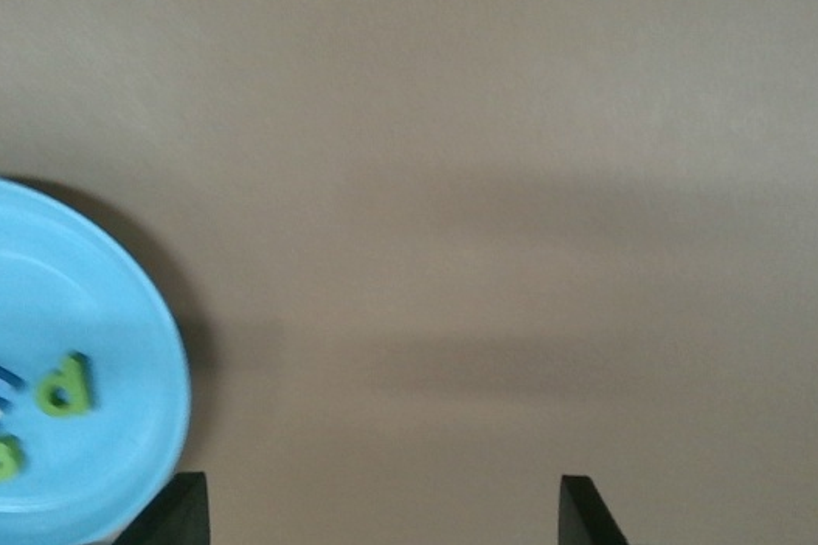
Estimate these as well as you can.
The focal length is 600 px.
Depth of the small green letter seen at x=62, y=392 from the viewer?
A: 12.8 cm
B: 30.8 cm
C: 19.9 cm
D: 47.6 cm
B
How wide must the gripper open to fit around the small green letter seen at x=62, y=392?
A: 2.5 cm
B: 1.4 cm
A
